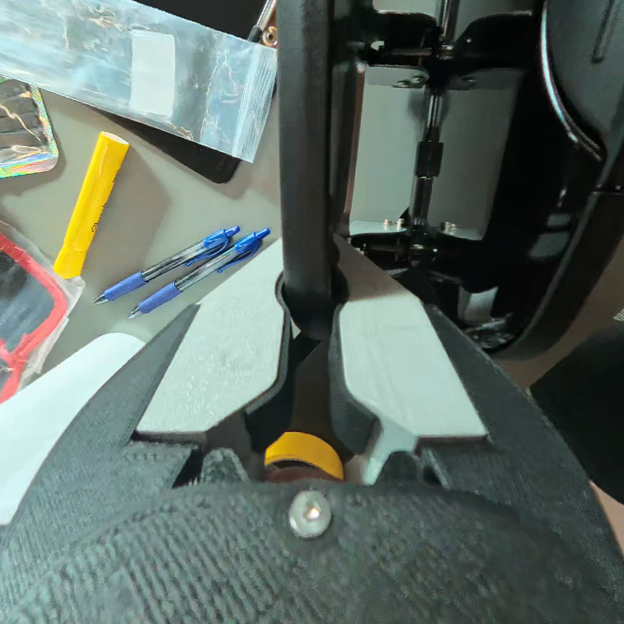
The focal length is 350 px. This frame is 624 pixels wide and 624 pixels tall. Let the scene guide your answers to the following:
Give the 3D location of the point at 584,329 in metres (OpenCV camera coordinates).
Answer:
(0.214, 0.012, 0.276)

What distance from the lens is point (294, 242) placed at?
0.297ft

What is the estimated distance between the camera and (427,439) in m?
0.066

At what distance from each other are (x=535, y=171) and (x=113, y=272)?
0.977 ft

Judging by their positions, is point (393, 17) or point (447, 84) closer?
point (393, 17)

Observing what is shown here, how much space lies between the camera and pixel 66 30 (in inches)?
8.46

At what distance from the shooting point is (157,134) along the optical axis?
0.239 metres

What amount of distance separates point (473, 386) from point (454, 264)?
80mm

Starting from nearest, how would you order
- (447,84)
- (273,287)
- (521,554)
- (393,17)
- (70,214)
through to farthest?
(521,554), (273,287), (393,17), (447,84), (70,214)

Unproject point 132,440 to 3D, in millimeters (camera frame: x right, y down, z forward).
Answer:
(-32, 23, 67)

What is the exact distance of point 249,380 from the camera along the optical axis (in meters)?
0.076

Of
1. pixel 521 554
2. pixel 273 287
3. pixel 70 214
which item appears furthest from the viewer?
pixel 70 214

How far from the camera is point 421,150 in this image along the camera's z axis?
197 mm

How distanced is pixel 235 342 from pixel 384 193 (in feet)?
0.655

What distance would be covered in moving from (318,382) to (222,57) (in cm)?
26.0

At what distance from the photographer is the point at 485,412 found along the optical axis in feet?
0.230

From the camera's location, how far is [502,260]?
11.6cm

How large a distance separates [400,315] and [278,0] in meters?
0.078

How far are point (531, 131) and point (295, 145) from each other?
0.632ft

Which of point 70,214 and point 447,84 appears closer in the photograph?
point 447,84

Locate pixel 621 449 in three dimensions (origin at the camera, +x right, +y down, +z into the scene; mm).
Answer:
(334, 144, 394)

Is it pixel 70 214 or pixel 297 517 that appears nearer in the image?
pixel 297 517

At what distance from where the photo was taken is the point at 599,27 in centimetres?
7.7
